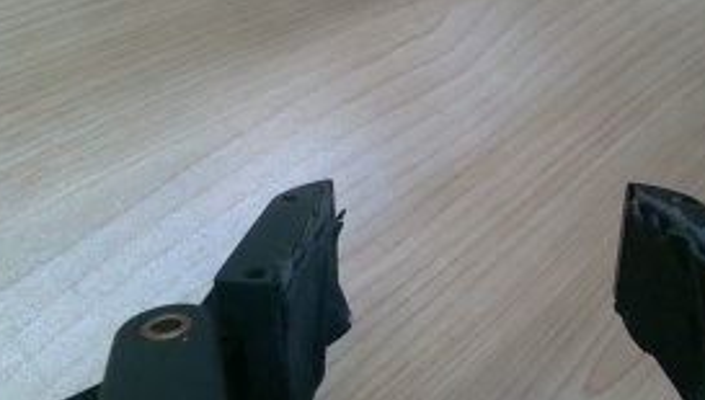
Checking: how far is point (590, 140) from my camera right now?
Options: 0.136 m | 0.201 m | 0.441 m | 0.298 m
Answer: 0.201 m
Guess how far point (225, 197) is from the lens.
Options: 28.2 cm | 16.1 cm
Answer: 16.1 cm
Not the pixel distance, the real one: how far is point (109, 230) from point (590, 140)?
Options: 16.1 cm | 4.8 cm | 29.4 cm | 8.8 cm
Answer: 16.1 cm
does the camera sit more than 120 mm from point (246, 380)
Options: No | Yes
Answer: No
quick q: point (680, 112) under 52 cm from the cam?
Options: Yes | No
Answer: Yes
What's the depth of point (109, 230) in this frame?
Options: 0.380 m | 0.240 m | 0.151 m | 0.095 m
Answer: 0.151 m
